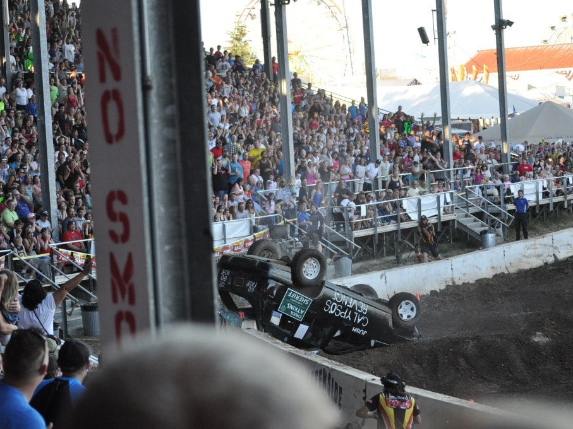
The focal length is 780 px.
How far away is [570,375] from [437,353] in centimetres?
202

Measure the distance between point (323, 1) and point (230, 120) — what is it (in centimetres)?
4284

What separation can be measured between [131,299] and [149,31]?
0.85m

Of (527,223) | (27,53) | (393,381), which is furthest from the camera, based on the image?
(527,223)

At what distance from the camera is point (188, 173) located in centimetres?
254

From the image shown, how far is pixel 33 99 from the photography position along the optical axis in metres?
17.4

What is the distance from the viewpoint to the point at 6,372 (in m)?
2.86

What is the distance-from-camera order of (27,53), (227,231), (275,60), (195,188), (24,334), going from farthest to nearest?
(275,60), (27,53), (227,231), (24,334), (195,188)

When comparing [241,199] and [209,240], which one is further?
[241,199]

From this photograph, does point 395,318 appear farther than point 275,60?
No

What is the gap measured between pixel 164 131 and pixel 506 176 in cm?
2416

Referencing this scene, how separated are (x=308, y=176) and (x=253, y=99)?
4.16 metres

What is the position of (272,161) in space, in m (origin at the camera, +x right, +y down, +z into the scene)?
(-0.37, -1.40, 20.70)

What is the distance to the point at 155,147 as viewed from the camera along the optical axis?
8.03 feet

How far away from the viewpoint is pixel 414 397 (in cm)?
832

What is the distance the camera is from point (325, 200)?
1953cm

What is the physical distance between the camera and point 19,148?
49.3 feet

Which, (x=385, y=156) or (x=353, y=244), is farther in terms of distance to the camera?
(x=385, y=156)

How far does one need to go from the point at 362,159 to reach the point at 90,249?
10412mm

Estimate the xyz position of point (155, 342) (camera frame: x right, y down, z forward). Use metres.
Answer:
(-0.17, 0.17, 1.04)

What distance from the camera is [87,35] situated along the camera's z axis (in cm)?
252

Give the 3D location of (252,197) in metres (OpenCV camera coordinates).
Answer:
(-0.81, -0.41, 18.53)

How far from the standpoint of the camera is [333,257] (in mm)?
17876
